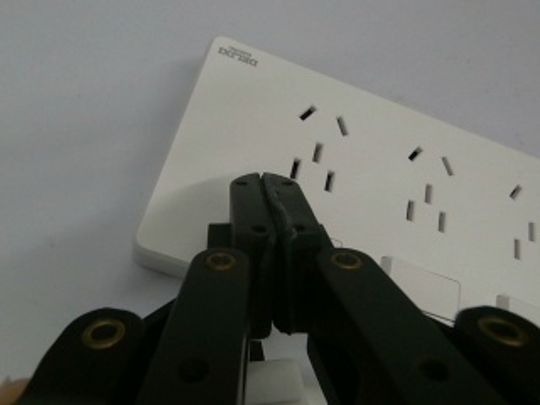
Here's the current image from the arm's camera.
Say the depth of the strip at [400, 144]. 5.6 in.
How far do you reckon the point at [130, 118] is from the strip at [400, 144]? 4.1 in.
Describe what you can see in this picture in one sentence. A black gripper is in front of a white power strip with several sockets, lying on a plain pale surface.
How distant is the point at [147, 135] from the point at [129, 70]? 1.2 in.
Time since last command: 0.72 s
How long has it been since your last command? It has been 0.72 s since my last command.
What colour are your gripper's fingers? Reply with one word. Black
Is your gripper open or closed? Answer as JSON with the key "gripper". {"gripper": "closed"}
